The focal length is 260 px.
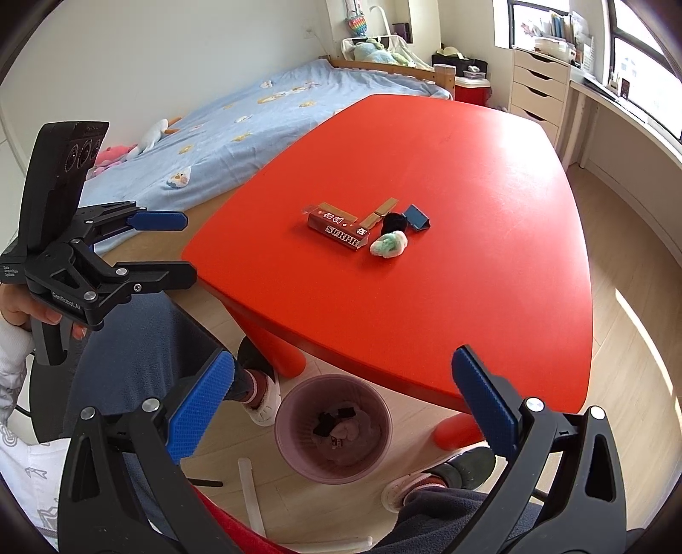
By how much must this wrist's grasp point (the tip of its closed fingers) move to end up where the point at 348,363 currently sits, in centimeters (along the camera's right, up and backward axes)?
(0.6, -3.9, -9.0)

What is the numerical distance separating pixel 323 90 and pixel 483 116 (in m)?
0.828

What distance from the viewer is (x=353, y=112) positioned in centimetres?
56.5

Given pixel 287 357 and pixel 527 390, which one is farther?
pixel 287 357

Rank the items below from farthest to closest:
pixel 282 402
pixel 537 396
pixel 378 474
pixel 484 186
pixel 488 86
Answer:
pixel 488 86
pixel 378 474
pixel 282 402
pixel 484 186
pixel 537 396

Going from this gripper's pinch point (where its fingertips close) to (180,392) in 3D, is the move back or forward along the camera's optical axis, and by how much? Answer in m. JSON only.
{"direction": "back", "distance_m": 0.056}

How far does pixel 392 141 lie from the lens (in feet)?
1.409

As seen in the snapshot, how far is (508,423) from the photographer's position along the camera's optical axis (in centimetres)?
6.0

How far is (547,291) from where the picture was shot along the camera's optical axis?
20.9 cm

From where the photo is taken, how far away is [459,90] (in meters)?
1.395

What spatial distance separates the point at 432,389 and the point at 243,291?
8.26 inches

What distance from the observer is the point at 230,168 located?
2.133 feet

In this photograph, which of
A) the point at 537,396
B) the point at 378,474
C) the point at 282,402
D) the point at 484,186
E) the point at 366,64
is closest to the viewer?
the point at 537,396

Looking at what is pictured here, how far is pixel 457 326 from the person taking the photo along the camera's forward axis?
0.210 meters

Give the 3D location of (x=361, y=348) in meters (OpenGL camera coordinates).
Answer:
(0.018, -0.060, -0.213)

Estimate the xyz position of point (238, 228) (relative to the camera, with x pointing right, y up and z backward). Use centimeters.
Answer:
(-14.0, 6.5, -33.9)

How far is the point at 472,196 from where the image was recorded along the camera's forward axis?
0.309m

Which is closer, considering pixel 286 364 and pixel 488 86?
pixel 286 364

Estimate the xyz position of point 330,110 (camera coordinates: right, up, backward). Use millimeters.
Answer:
(-32, 545, -740)

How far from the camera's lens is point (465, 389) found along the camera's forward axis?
9.2cm

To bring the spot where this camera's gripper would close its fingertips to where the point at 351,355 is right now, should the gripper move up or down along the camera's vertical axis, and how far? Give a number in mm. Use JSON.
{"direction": "down", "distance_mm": 29}

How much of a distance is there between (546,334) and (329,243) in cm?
24.8

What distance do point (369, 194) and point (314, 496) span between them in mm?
668

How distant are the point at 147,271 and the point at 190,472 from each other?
0.775m

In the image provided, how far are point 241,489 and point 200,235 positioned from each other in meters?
0.643

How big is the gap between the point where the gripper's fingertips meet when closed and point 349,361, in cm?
9.2

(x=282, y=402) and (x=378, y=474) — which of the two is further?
(x=378, y=474)
